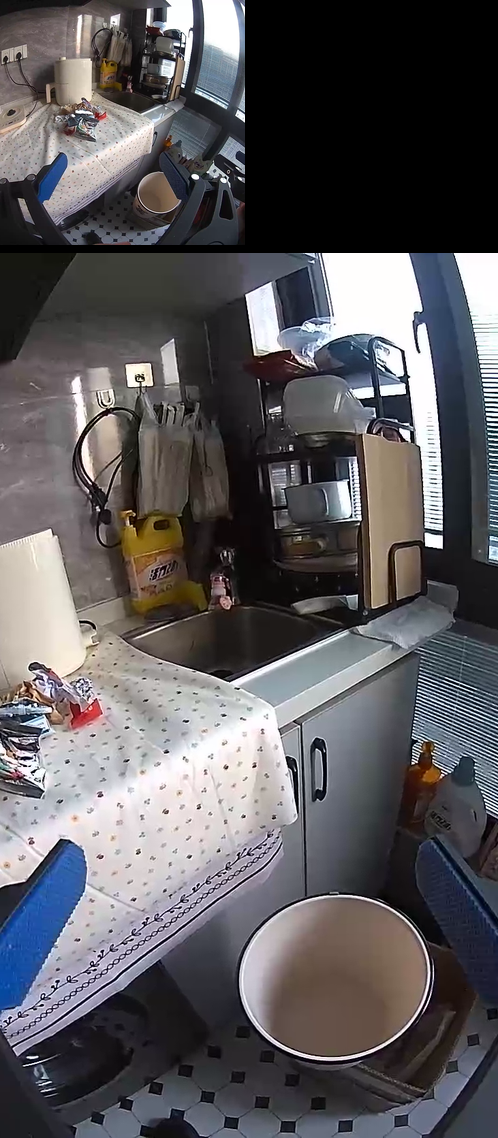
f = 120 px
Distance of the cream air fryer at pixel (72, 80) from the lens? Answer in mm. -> 497 millimetres
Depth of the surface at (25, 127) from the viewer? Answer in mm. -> 377 millimetres
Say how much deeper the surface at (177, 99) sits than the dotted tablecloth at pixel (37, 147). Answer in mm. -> 557 millimetres
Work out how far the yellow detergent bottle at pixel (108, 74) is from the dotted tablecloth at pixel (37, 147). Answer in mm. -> 716 millimetres
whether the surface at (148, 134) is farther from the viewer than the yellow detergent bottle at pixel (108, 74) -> no
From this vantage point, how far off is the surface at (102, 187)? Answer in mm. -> 469 millimetres
